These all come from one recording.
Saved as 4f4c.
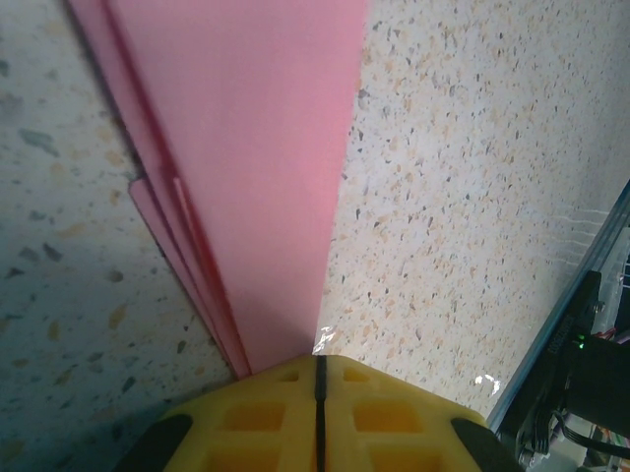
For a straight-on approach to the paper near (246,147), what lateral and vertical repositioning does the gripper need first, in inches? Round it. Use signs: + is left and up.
1, 2

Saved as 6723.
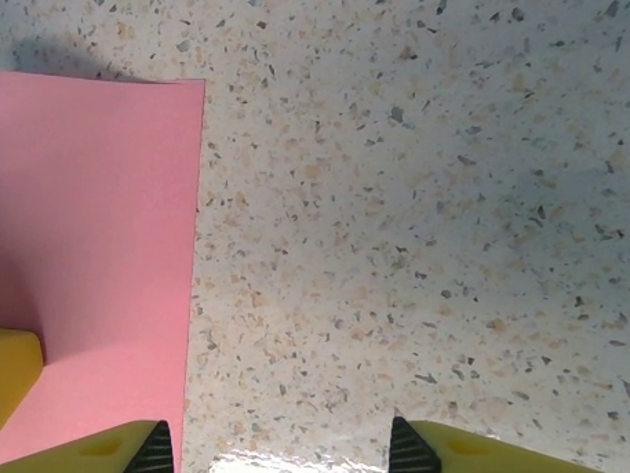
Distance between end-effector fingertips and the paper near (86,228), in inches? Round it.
5

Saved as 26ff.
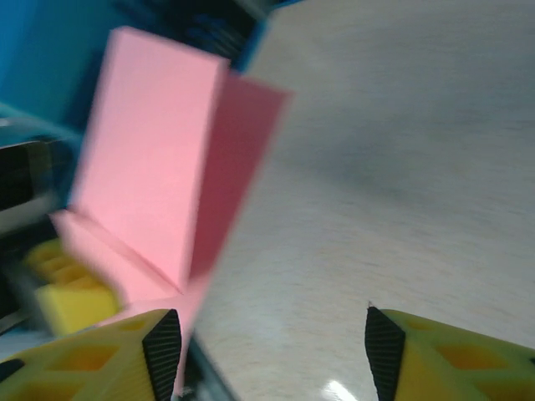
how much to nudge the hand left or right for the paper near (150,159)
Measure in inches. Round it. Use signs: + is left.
2

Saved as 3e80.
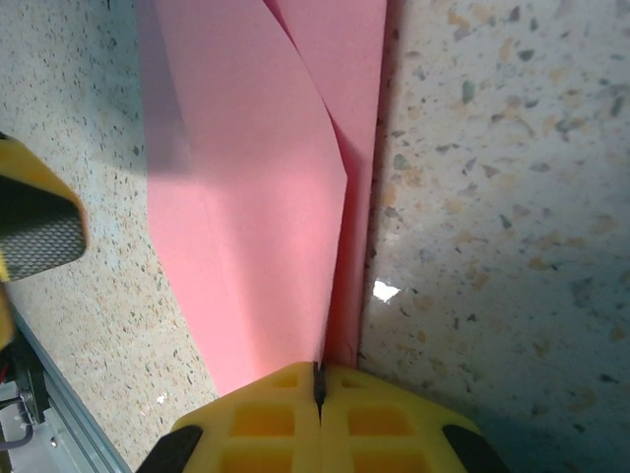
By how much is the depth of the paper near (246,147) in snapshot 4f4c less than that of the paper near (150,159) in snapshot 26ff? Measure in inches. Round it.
3

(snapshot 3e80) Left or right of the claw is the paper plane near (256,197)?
left

